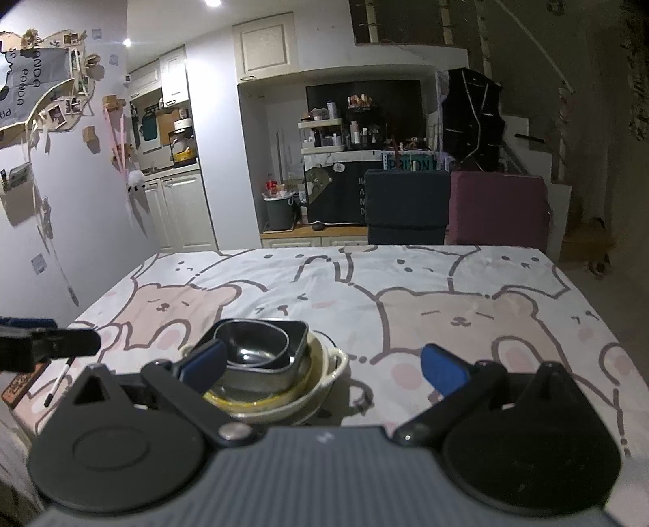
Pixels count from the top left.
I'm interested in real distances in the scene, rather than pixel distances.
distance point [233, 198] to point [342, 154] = 0.93 m
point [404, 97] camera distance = 2.10 m
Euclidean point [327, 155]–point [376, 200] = 1.02 m
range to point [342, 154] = 2.11 m
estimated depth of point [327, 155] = 2.14 m
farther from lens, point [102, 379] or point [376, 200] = point [376, 200]
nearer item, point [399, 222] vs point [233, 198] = point [399, 222]
